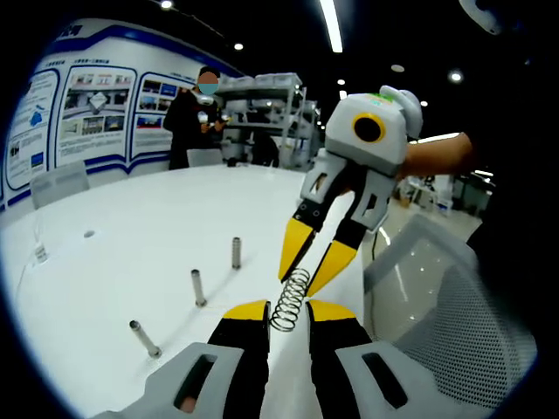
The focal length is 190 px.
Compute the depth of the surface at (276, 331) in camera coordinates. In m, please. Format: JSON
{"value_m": 0.198}

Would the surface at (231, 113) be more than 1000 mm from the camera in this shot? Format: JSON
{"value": true}

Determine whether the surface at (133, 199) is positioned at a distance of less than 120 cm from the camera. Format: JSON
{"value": true}

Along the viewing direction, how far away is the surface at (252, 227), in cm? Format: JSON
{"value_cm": 46.8}

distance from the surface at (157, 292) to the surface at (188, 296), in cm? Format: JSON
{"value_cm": 5.1}

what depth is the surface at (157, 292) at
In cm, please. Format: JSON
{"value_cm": 20.7}

